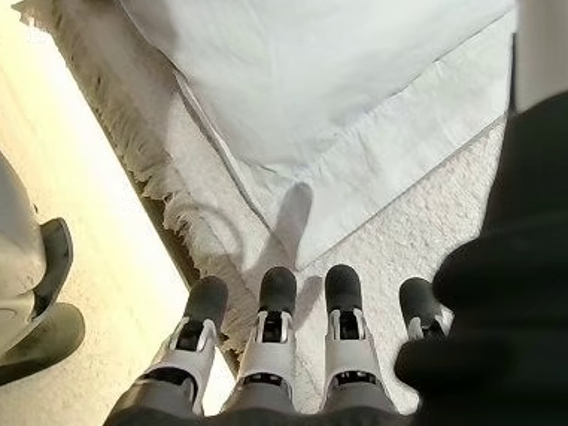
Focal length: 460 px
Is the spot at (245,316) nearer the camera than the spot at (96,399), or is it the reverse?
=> The spot at (245,316), it seems.
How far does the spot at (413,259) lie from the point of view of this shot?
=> It's 31.6 cm away.
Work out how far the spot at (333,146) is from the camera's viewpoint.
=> 32.9 cm from the camera.
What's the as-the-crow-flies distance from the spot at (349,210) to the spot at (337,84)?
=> It's about 9.2 cm.
